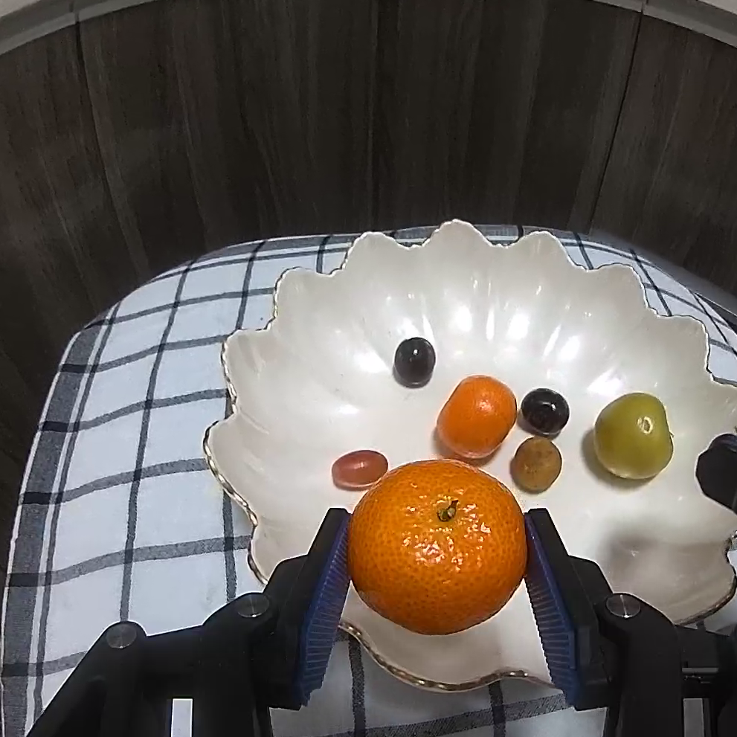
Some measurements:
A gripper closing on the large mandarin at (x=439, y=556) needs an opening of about 1.7 inches.
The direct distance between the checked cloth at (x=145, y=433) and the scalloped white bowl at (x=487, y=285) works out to 9.8 inches.
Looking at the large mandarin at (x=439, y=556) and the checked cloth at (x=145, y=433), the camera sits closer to the large mandarin.
